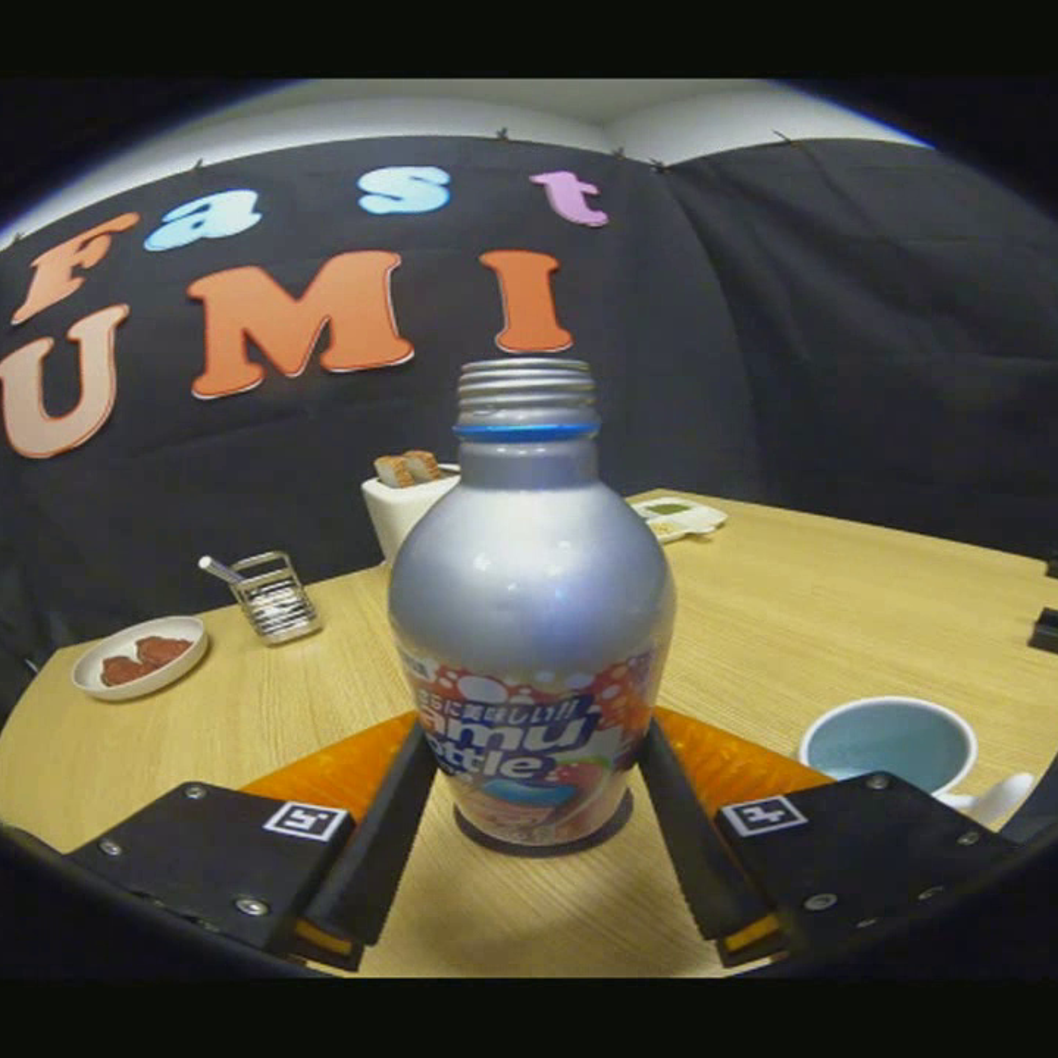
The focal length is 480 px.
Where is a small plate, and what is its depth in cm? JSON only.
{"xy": [172, 626], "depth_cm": 46.0}
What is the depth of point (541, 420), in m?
0.087
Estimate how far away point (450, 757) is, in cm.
11.1
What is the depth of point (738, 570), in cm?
39.6
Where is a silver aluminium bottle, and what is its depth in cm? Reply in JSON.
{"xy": [531, 575], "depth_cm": 8.7}
